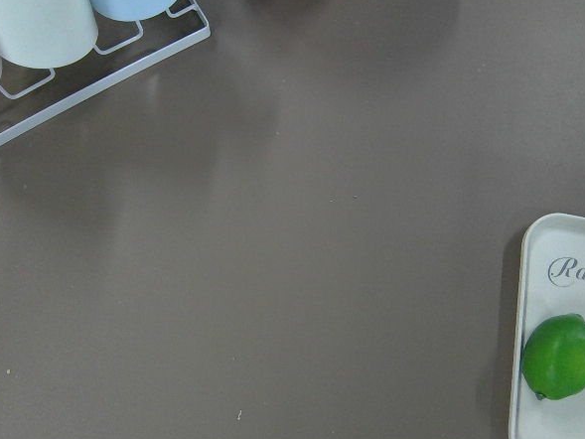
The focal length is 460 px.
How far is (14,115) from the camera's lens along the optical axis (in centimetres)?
40.6

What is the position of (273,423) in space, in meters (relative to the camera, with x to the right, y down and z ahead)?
(-0.015, 0.163, 0.366)

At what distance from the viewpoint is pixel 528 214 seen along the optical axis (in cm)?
41.8

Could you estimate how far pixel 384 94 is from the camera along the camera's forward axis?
43.5 centimetres

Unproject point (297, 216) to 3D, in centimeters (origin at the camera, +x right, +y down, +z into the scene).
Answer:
(0.4, -0.3, 40.4)

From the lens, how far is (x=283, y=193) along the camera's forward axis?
16.06 inches

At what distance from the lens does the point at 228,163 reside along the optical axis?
0.411 m

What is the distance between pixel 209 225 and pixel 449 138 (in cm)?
23.3

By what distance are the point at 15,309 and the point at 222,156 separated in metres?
0.212

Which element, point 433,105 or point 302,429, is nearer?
point 302,429

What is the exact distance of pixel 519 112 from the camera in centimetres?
43.9

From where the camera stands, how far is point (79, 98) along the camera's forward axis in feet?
1.352

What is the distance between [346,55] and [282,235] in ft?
0.606

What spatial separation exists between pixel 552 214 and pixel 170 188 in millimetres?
336

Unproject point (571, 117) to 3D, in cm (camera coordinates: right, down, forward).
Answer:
(26.5, -9.7, 44.2)

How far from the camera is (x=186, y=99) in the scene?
16.60 inches

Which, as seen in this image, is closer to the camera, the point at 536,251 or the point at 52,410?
the point at 52,410

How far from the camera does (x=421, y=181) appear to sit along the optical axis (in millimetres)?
418

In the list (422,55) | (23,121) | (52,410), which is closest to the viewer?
(52,410)

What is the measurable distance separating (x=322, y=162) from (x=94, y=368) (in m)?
0.257

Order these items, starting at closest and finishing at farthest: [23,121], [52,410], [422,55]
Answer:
1. [52,410]
2. [23,121]
3. [422,55]

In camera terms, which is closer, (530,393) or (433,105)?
(530,393)

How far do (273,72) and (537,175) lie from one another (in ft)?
0.858
